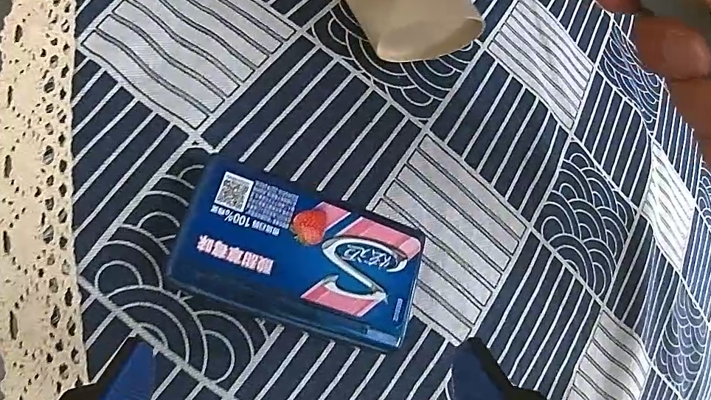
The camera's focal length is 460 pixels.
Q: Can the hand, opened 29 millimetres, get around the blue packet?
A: No.
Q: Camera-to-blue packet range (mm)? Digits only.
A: 158
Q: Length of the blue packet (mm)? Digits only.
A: 89
